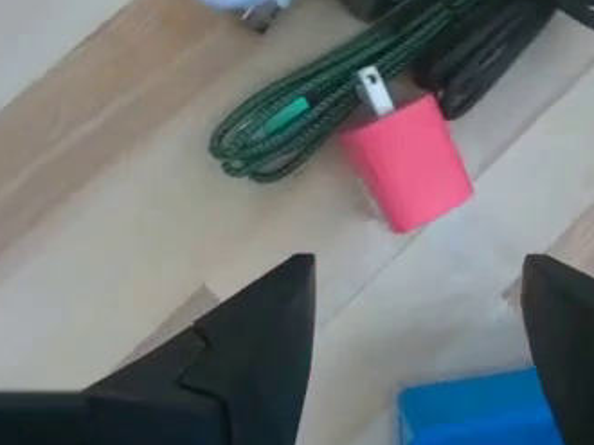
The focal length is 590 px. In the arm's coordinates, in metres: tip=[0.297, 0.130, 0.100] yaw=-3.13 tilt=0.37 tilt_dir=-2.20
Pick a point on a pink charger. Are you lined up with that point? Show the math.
Pink charger: pixel (405, 161)
Going straight down, the gripper lands at: (324, 207)
Error right in the image ≈ 0.021 m
Error up in the image ≈ 0.018 m
Image right, in the arm's axes = (cos(yaw), sin(yaw)) = (cos(-3.13), sin(-3.13)) = (-1.000, -0.012)
Image up, in the arm's axes = (-sin(yaw), cos(yaw)) = (0.012, -1.000)
Move = error right × image right + error up × image up = 0.021 × (-1.000, -0.012) + 0.018 × (0.012, -1.000) = (-0.021, -0.018) m
New position = tip + move = (0.297, 0.130) + (-0.021, -0.018) = (0.276, 0.112) m
Length of the move = √((-0.021)² + (-0.018)²) = 0.028 m
Lined up (within 0.02 m)? 0.028 ≥ 0.02, so no
